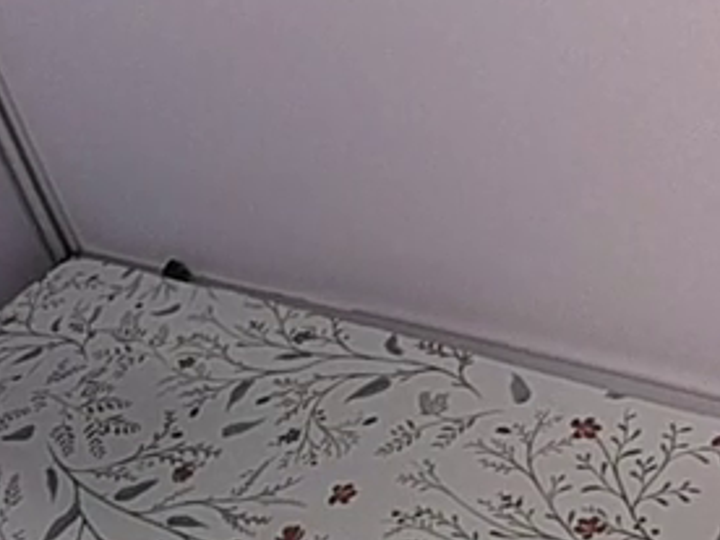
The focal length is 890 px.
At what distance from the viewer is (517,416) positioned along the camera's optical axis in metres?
0.522

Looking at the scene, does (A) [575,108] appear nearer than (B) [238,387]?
Yes

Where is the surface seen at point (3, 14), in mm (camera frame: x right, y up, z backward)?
(-335, 251, -782)

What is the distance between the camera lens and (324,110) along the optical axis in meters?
0.595

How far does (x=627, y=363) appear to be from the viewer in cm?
54.3

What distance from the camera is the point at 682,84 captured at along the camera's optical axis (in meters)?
0.420

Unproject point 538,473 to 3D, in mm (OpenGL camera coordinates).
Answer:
(99, -111, -475)

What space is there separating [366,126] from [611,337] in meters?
0.207

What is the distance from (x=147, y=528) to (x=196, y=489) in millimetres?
40

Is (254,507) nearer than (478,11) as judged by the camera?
No

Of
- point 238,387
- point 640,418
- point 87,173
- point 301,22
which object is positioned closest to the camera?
point 640,418

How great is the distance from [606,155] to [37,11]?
1.749ft

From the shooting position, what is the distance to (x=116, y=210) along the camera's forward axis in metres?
0.853

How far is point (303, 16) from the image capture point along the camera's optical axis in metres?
0.559

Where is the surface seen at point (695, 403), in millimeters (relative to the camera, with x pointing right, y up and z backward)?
(194, -73, -486)

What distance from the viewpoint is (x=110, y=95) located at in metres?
0.748

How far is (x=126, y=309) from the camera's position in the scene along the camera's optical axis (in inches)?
30.42

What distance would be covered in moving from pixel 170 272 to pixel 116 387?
18.1 cm

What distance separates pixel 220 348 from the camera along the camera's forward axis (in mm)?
672

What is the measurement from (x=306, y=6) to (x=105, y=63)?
0.830 feet

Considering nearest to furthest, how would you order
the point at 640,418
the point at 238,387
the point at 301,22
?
the point at 640,418, the point at 301,22, the point at 238,387

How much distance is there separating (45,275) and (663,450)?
28.31 inches

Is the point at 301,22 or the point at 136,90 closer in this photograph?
the point at 301,22
